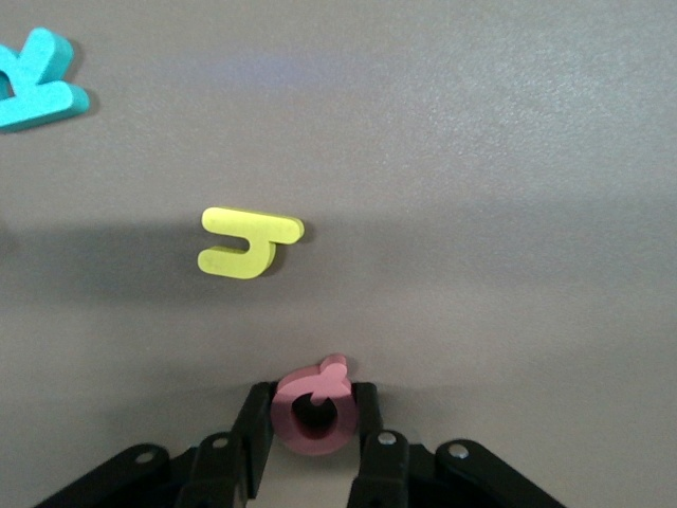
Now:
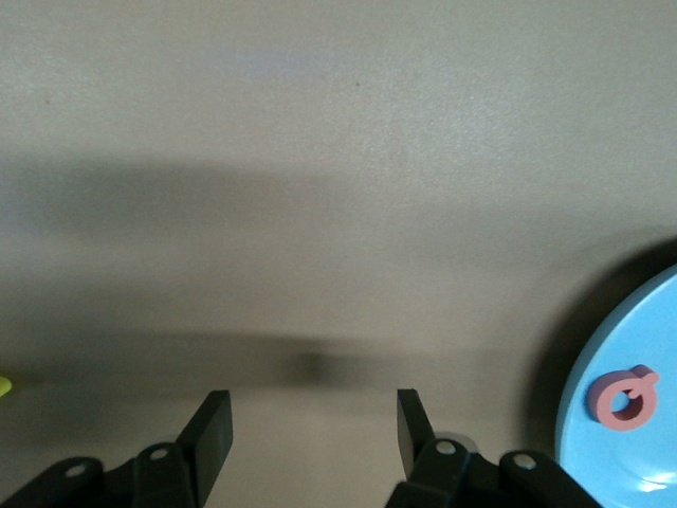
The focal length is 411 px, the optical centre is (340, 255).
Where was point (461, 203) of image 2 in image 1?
out of view
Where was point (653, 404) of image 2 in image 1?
out of view
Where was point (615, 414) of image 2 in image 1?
out of view
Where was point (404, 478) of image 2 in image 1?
on the gripper
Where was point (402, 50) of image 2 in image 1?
out of view
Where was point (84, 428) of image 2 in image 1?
[397, 284]
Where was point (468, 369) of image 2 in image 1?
out of view
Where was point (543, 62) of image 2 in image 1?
out of view
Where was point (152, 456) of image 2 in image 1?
on the gripper
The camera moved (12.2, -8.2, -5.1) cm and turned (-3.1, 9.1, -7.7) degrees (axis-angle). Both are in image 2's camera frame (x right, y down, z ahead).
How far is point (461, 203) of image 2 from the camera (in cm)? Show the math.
Same point in image 1: out of view, so can't triangulate
Estimated depth ≈ 19.2 cm
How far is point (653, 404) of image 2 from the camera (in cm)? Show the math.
Same point in image 1: out of view, so can't triangulate
Estimated depth ≈ 21.5 cm
